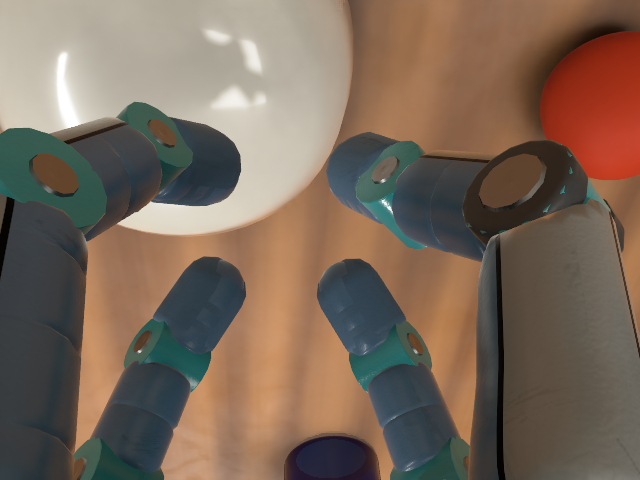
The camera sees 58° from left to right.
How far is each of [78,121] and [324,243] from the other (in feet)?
0.458

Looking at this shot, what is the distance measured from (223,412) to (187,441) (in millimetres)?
40

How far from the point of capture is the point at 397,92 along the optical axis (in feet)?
0.792

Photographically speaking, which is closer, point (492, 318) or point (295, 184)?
point (492, 318)

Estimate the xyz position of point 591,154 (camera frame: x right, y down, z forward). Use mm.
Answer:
(99, -31, 211)

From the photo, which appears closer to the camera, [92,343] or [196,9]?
[196,9]

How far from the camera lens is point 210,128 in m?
0.111

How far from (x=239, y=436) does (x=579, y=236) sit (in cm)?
35.8

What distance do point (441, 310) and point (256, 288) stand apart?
103mm

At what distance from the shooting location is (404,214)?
0.089 m

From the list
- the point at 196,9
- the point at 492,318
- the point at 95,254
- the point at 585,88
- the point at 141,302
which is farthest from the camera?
the point at 141,302

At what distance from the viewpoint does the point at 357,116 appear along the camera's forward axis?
0.811ft

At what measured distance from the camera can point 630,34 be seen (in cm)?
21.1

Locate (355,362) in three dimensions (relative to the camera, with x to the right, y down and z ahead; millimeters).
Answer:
(8, 27, 128)

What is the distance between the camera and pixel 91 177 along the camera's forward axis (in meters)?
0.074

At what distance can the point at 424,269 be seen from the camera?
0.990 feet

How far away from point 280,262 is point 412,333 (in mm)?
170

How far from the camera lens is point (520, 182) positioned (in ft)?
0.228

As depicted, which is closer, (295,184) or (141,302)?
(295,184)

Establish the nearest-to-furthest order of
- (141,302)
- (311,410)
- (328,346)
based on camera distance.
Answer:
(141,302) < (328,346) < (311,410)

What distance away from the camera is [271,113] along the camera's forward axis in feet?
0.602

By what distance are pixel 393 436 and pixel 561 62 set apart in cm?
17.0

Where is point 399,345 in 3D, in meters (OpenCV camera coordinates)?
(0.017, 0.023, 0.123)
